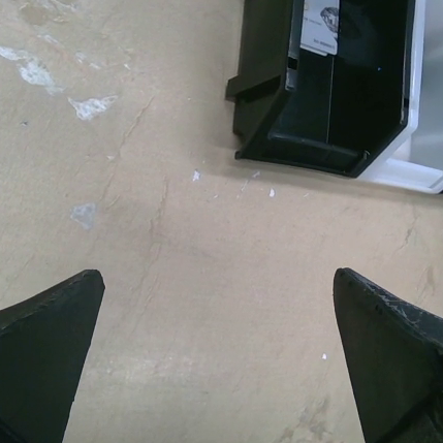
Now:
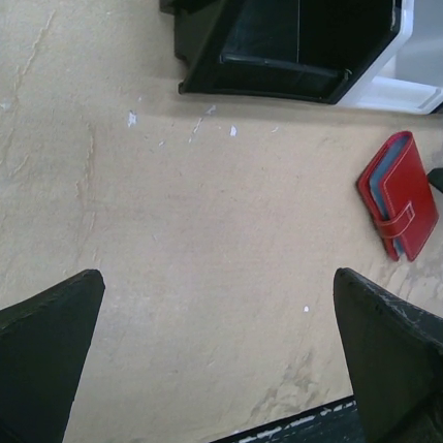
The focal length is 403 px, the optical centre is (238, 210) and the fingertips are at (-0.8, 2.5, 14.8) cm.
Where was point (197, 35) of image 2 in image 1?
[252, 118]
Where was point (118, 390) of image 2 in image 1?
[157, 400]
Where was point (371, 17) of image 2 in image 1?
[386, 113]
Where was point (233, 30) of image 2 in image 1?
[279, 116]
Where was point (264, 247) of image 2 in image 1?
[290, 293]
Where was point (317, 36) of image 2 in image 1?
[343, 125]
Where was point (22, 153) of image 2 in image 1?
[116, 192]
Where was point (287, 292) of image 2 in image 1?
[308, 338]
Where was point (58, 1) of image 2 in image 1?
[156, 89]
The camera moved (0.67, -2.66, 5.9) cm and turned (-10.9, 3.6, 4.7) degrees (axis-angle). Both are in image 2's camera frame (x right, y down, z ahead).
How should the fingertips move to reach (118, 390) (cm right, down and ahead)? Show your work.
Match in image 1: (157, 400)
Lens distortion: small
Without the rotation = (157, 400) rotated by (10.9, -3.6, -4.7) degrees = (149, 321)
Disparity in y = 321 - 390 = -69 px
Pixels from centre = 321 - 210 = 111 px
Depth = (focal length · move down - pixels from centre · move ahead) / disparity = (403 · (-2.66) - 111 · 5.9) / (-69) = (-1071.98 - 654.9) / (-69) = -1726.88 / (-69) = 25.0 cm
Right of the camera ≈ -7.5 cm
Down from the camera ≈ 11.3 cm
From the fingertips = (right, down, depth) - fingertips = (-7.5, 11.3, 25.0) - (-0.8, 2.5, 14.8) = (-6.7, 8.8, 10.2) cm
Between the fingers? no
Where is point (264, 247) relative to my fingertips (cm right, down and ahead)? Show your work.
Match in image 1: (290, 293)
Lens distortion: small
Without the rotation = (290, 293) rotated by (10.9, -3.6, -4.7) degrees = (267, 212)
Disparity in y = 212 - 247 = -35 px
Pixels from centre = 212 - 210 = 2 px
Depth = (focal length · move down - pixels from centre · move ahead) / disparity = (403 · (-2.66) - 2 · 5.9) / (-35) = (-1071.98 - 11.8) / (-35) = -1083.78 / (-35) = 31.0 cm
Right of the camera = (x - centre x) · depth / focal length = (264 - 238) · 31.0 / 403 = 2.0 cm
Down from the camera = (y - centre y) · depth / focal length = (247 - 210) · 31.0 / 403 = 2.8 cm
From the fingertips = (right, down, depth) - fingertips = (2.0, 2.8, 31.0) - (-0.8, 2.5, 14.8) = (2.8, 0.3, 16.2) cm
Between the fingers? no
